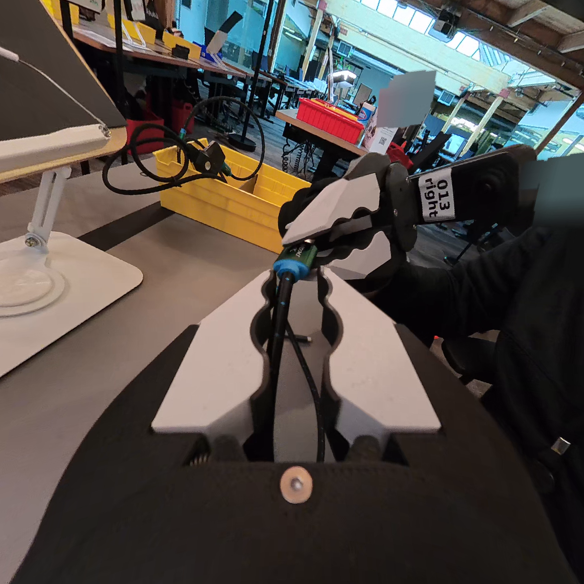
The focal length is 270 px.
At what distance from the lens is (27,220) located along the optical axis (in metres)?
0.409

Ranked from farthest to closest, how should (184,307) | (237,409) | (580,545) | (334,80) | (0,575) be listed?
(334,80)
(184,307)
(580,545)
(0,575)
(237,409)

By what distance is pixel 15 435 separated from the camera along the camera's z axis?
0.222 meters

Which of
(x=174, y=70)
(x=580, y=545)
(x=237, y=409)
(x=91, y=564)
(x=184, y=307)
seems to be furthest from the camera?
(x=174, y=70)

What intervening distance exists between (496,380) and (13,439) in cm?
49.5

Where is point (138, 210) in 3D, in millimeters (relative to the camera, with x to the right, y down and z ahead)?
(-289, -154, 522)

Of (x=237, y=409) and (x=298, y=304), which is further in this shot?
(x=298, y=304)

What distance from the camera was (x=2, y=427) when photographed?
0.733ft

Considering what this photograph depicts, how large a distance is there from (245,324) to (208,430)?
39 mm

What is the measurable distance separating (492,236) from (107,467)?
4.186 m

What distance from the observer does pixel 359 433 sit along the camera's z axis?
2.59 inches

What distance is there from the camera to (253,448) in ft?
0.859

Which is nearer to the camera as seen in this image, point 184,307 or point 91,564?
point 91,564

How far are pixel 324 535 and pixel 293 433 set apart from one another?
0.280 metres

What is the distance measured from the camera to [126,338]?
31.6 centimetres

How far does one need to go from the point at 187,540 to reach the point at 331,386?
0.139 feet

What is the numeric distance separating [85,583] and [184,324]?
0.339 meters

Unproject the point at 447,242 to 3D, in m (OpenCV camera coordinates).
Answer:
(2.166, -0.681, 3.680)

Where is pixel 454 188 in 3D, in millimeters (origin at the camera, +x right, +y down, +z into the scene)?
(128, -81, 209)

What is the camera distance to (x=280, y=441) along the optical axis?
28.4 cm

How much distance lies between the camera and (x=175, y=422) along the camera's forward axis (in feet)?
0.208

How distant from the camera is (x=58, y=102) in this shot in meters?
0.274

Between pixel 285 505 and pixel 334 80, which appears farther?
pixel 334 80
